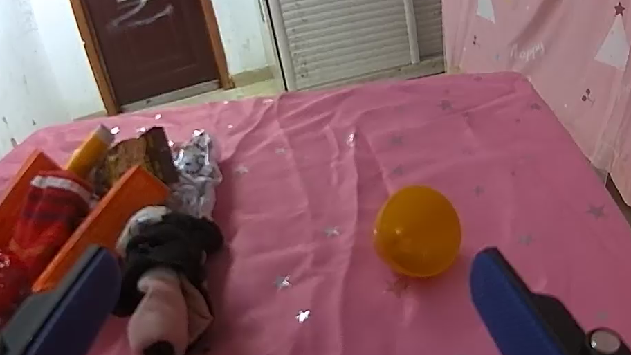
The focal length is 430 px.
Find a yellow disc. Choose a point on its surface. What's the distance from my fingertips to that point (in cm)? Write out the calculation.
Where the fingertips would meet: at (299, 255), depth ≈ 12.9 cm
Yellow disc: at (416, 236), depth ≈ 17.8 cm
Ahead = object depth − fingertip depth = 17.8 − 12.9 = 4.9 cm
Right of the fingertips ≈ 5.2 cm
Down from the fingertips ≈ 0.7 cm
Total distance = √(ahead² + right² + down²) = √(4.9² + 5.2² + 0.7²) = 7.2 cm
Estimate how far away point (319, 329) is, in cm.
17.1
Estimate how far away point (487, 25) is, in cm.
142.2
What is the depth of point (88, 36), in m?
2.54
